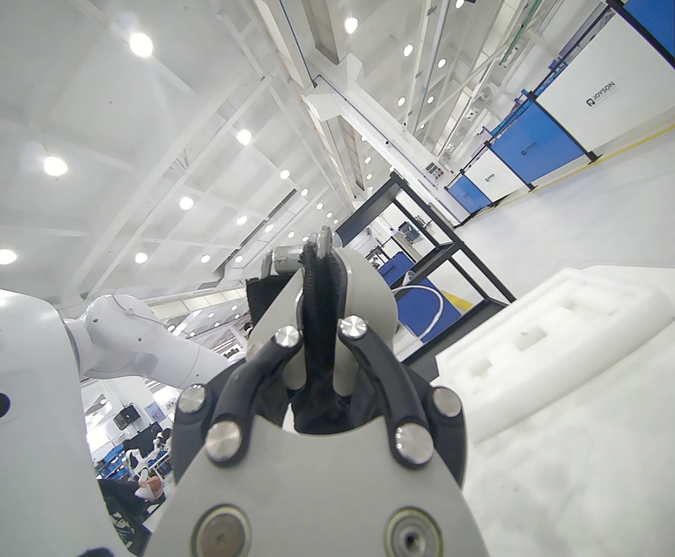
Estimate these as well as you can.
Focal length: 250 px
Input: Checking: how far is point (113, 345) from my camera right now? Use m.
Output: Approximately 0.40 meters
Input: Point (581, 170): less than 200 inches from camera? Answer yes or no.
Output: Yes
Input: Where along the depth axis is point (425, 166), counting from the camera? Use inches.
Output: Approximately 164 inches
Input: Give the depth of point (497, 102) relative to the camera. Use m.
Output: Approximately 5.34 meters
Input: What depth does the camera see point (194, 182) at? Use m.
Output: Approximately 4.42 meters
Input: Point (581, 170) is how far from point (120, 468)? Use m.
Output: Approximately 7.68 meters
